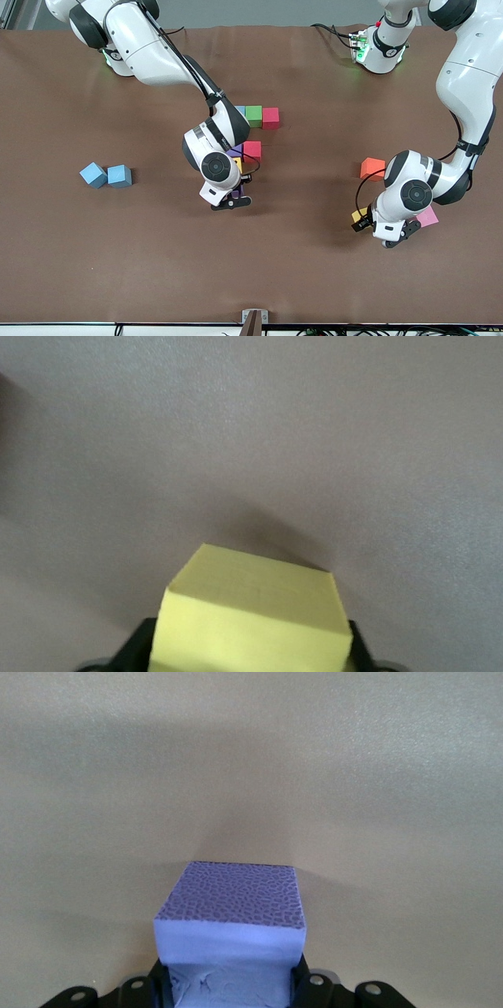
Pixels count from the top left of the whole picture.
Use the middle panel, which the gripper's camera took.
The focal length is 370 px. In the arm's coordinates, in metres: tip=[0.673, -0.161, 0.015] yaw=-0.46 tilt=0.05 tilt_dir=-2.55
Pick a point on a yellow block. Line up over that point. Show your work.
Yellow block: pixel (245, 641)
Going straight down, the gripper lands at: (249, 646)
Gap right in the image ≈ 0.004 m
Gap up in the image ≈ 0.024 m
Image right, in the arm's axes = (cos(yaw), sin(yaw)) = (cos(-0.46), sin(-0.46)) = (0.896, -0.444)
Image up, in the arm's axes = (-sin(yaw), cos(yaw)) = (0.444, 0.896)
Move = gap right × image right + gap up × image up = 0.004 × (0.896, -0.444) + 0.024 × (0.444, 0.896) = (0.014, 0.020) m
New position = tip + move = (0.673, -0.161) + (0.014, 0.020) = (0.687, -0.141) m
Length of the move = √(0.014² + 0.020²) = 0.024 m
Lined up before the move (within 0.02 m)? 0.024 ≥ 0.02, so no
